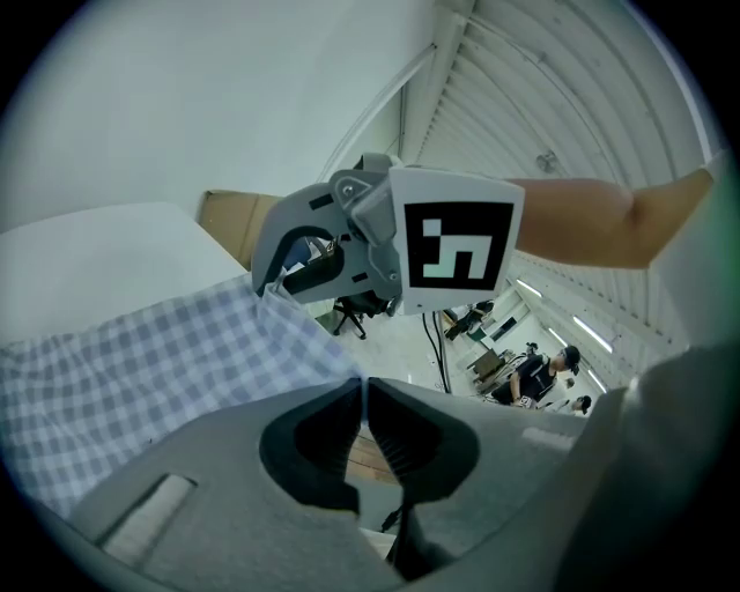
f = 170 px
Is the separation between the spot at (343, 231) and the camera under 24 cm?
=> Yes.
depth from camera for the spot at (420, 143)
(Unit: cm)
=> 247.5 cm.
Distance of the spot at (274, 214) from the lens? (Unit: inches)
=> 4.5 in.
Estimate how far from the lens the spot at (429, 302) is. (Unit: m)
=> 0.120 m.
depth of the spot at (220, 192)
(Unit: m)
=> 0.511 m.
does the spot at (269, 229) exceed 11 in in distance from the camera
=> No.
